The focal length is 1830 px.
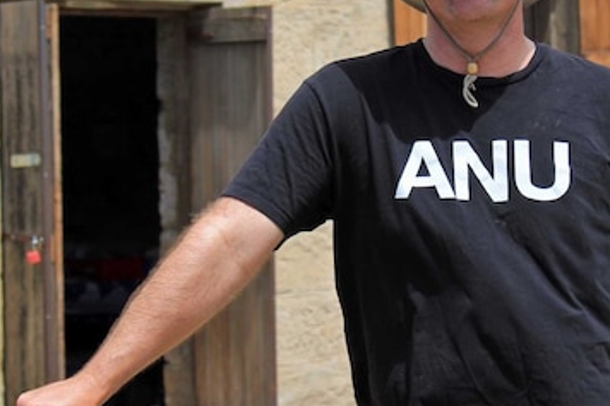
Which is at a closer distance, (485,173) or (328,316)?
(485,173)

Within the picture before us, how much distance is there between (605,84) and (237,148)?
5.70 m

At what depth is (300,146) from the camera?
3010mm

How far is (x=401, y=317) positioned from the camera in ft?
9.70

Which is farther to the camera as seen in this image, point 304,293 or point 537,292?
point 304,293

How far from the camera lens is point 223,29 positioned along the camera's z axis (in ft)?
28.6

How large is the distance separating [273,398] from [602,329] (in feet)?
18.9

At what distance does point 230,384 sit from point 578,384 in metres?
6.06

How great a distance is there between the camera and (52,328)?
7.94 metres

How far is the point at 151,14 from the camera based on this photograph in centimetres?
889

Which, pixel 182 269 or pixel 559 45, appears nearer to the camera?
pixel 182 269

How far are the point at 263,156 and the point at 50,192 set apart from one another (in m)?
5.08

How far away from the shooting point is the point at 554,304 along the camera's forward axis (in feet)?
9.61

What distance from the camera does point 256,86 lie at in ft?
28.3

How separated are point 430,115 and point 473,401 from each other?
47cm

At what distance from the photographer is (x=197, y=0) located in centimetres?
866

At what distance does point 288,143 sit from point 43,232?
5088 mm

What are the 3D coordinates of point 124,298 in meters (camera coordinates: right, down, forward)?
(-1.04, 0.55, 10.50)

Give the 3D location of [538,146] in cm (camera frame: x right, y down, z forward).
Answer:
(38, -9, 299)

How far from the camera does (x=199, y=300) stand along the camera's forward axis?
2906mm

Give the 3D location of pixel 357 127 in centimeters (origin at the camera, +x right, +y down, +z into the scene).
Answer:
(9, -12, 301)
